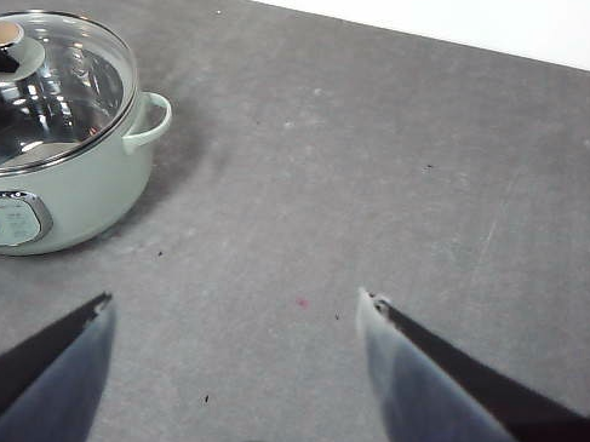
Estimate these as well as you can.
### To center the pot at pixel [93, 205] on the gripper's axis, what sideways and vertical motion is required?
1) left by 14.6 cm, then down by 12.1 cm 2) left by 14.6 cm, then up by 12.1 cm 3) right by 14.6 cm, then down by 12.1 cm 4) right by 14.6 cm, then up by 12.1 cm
1

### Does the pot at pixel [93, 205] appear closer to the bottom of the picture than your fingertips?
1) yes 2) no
2

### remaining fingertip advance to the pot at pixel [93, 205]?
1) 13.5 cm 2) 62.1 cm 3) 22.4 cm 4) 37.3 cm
4

